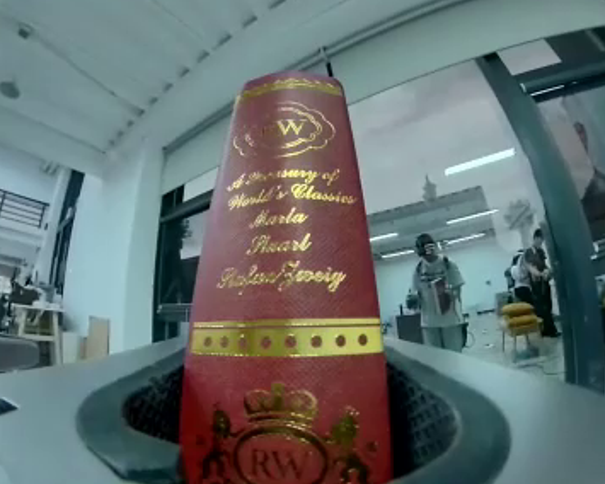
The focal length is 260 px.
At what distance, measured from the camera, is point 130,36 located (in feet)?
4.619

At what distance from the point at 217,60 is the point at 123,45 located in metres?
0.838

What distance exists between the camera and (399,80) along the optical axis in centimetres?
120.6

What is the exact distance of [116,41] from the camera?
4.635ft

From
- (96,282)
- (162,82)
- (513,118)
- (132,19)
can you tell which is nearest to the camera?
(513,118)

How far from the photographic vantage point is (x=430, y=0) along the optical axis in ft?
3.612

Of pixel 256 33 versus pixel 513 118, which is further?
pixel 256 33

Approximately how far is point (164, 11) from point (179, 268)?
213.9 centimetres

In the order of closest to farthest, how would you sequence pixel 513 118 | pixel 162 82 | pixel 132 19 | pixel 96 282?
1. pixel 513 118
2. pixel 132 19
3. pixel 162 82
4. pixel 96 282

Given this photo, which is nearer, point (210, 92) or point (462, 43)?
point (462, 43)

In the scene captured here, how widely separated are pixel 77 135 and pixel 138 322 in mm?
2435

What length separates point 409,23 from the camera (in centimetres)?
120.5

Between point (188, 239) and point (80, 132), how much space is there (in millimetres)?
2082

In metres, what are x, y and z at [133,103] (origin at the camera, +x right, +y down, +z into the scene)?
(-1.728, -1.384, 2.088)

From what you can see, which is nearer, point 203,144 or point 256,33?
point 256,33

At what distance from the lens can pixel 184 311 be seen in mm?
1906

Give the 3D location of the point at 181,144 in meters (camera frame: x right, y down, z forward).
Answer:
(-1.206, -0.957, 2.281)

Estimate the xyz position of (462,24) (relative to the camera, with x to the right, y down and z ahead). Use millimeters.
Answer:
(941, -1200, 1031)

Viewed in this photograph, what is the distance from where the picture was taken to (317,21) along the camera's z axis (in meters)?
1.298

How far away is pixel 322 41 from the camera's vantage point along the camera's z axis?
4.711 ft

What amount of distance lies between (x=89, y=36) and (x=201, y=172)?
1530 millimetres

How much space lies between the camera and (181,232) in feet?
7.405

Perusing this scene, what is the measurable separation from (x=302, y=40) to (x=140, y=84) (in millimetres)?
1615
